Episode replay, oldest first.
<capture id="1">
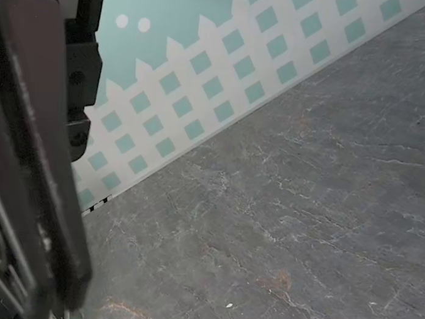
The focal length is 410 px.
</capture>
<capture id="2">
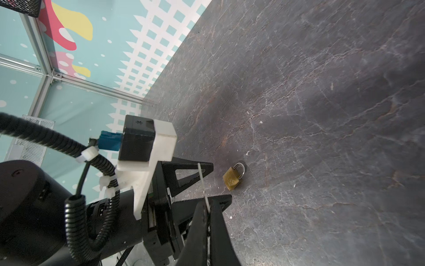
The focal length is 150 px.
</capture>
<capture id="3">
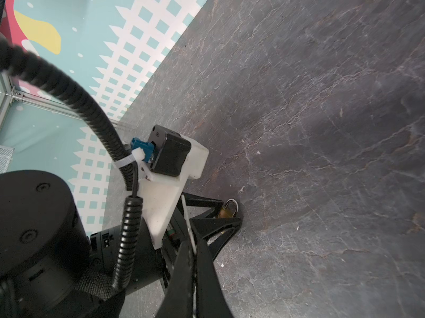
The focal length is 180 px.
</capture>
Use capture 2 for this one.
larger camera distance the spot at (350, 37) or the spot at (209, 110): The spot at (209, 110)
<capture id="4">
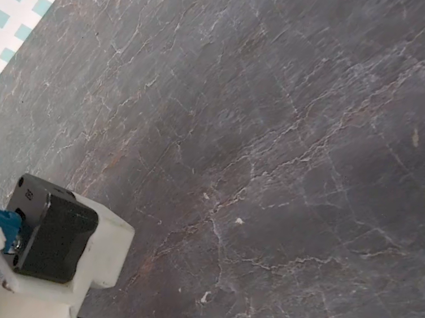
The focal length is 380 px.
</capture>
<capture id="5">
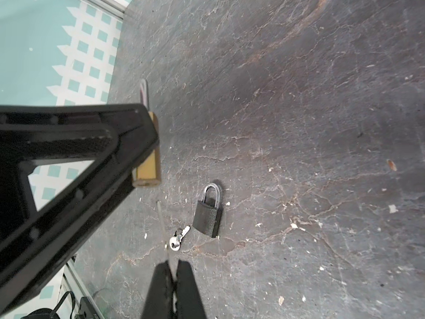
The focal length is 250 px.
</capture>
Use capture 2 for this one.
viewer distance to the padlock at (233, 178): 8.8 inches
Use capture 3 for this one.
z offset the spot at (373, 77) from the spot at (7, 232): 3.2 inches
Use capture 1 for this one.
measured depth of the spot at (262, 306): 17.7 inches
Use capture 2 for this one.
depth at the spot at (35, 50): 22.6 inches
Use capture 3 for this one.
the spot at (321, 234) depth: 6.6 inches
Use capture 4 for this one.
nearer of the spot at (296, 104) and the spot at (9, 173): The spot at (296, 104)
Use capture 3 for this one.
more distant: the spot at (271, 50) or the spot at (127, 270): The spot at (271, 50)
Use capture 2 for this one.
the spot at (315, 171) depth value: 6.0 inches
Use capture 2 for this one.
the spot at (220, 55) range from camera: 12.9 inches
